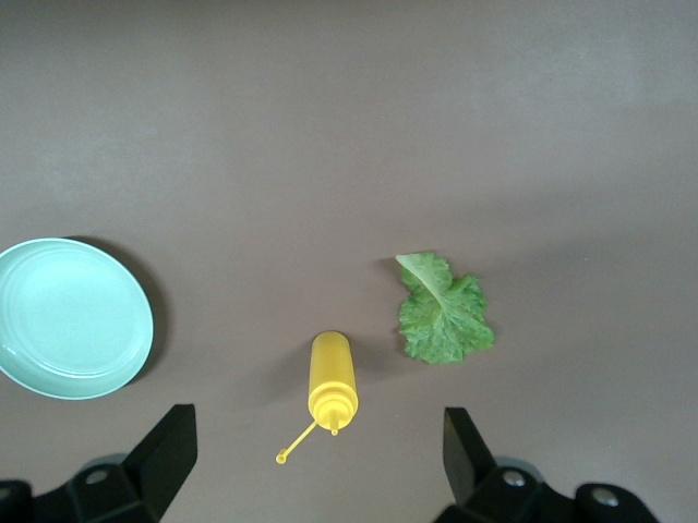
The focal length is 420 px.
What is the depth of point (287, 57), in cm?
45.6
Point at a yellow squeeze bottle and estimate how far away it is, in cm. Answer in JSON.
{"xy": [333, 398], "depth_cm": 38.9}
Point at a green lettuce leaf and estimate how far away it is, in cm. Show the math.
Location: (442, 315)
Edges: (437, 256), (450, 362)
Size in the image = √((450 − 437)² + (362 − 256)²) = 107 px
Actual size ≈ 13.8 cm
Depth = focal length × actual size ÷ size in the image = 420 × 13.8 ÷ 107 = 54.2 cm
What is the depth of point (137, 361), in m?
0.504
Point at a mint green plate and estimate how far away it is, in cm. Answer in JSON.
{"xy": [76, 316], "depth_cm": 50.4}
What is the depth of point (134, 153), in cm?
47.1
